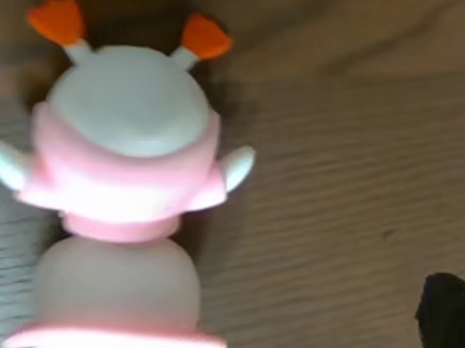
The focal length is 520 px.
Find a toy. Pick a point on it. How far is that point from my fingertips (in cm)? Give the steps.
Where the fingertips would meet: pixel (170, 309), depth: about 9.5 cm
Toy: pixel (120, 168), depth: about 13.5 cm
Forward = object depth - fingertip depth = 13.5 - 9.5 = 4.0 cm
Right of the fingertips: about -1.3 cm
Down from the fingertips: about -2.2 cm
Total distance = sqrt(forward^2 + right^2 + down^2) = sqrt(4.0^2 + (-1.3)^2 + (-2.2)^2) = 4.7 cm
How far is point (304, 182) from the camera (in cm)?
19.5
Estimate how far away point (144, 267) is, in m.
0.144
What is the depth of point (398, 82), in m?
0.195
